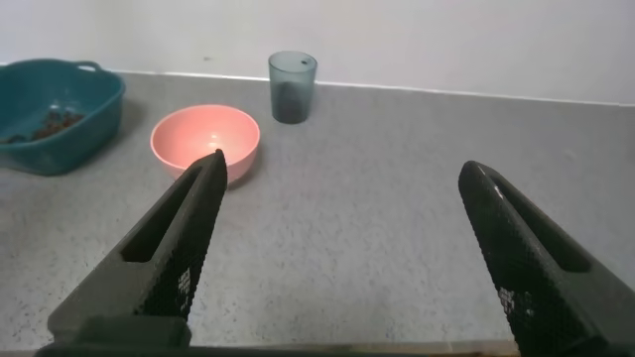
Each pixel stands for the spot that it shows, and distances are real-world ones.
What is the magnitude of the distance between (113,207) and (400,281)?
391mm

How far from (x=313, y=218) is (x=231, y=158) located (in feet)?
0.540

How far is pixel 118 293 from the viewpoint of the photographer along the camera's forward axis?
6.7 cm

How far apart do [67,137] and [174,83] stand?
0.293 metres

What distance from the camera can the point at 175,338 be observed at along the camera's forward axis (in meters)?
0.061

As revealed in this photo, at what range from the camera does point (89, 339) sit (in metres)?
0.058

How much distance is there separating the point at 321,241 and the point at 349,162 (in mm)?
172

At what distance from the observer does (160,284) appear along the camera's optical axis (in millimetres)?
72

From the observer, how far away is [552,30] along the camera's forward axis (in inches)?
26.70

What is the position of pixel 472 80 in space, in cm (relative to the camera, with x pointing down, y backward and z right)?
(-23.6, -74.8, 36.8)

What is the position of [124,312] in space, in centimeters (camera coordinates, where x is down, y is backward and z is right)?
(2.6, -6.3, -3.8)

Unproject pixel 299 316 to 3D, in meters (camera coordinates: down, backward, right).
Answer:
(0.149, -0.355, -0.018)

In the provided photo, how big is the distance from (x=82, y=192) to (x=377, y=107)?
1.783 feet

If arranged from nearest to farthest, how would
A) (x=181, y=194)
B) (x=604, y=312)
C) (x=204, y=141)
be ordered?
(x=604, y=312), (x=181, y=194), (x=204, y=141)

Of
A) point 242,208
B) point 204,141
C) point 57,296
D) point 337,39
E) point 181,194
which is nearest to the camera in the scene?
point 181,194

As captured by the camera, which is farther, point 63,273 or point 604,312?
point 63,273

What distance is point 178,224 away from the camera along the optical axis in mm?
85

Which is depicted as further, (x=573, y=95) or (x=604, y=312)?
(x=573, y=95)

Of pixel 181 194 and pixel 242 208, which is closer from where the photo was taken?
pixel 181 194

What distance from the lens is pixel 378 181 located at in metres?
0.522

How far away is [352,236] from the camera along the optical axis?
1.440 feet

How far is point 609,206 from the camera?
534mm

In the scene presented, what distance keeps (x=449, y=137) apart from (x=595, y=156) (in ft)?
0.976
